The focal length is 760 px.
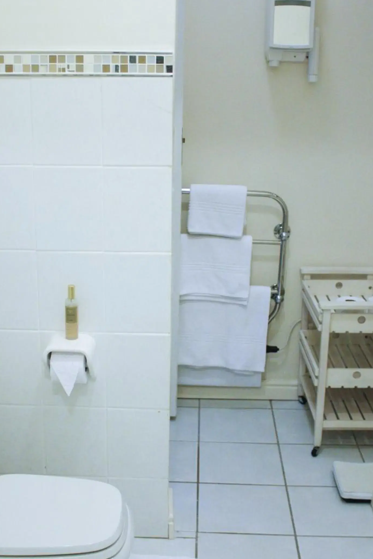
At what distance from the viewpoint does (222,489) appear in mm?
2862

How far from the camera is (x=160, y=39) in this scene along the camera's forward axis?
7.07 ft

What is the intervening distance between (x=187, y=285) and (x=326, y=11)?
1286 mm

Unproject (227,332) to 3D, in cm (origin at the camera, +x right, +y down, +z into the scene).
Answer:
(19, 24, 342)

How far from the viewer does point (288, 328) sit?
357 centimetres

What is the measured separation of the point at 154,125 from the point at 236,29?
124cm

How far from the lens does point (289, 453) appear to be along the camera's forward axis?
10.2 feet

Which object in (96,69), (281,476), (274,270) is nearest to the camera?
(96,69)

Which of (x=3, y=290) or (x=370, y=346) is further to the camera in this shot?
(x=370, y=346)

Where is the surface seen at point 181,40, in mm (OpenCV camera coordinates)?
(-19, -903, 2935)

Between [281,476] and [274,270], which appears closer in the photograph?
[281,476]

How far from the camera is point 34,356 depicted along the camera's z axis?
239 centimetres

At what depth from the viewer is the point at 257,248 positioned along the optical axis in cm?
347

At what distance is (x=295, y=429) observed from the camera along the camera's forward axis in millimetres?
3322

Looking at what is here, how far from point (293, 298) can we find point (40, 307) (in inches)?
59.4

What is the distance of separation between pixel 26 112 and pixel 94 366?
795 mm

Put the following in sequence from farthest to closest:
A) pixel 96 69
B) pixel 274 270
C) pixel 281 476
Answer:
pixel 274 270 → pixel 281 476 → pixel 96 69

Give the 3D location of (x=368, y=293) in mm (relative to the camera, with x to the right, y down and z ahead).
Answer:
(808, 63, 3359)

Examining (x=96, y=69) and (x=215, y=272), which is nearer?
(x=96, y=69)

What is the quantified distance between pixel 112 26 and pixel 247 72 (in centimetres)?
124

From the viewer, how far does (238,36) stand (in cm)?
325

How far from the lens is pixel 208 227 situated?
329 cm

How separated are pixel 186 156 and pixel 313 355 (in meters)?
1.04
